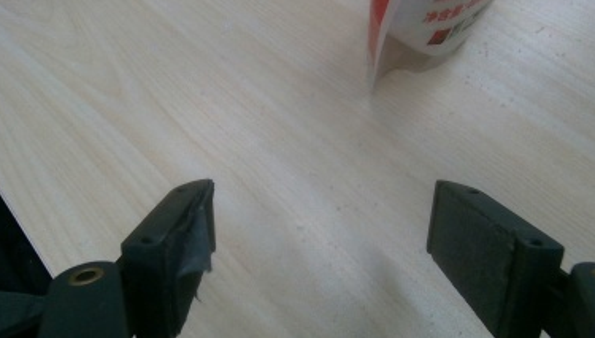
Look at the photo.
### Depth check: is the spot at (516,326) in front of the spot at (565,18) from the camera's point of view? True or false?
True

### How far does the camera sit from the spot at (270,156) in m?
0.15 m

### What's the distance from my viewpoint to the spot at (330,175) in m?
0.14 m

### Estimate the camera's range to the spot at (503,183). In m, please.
0.15 m

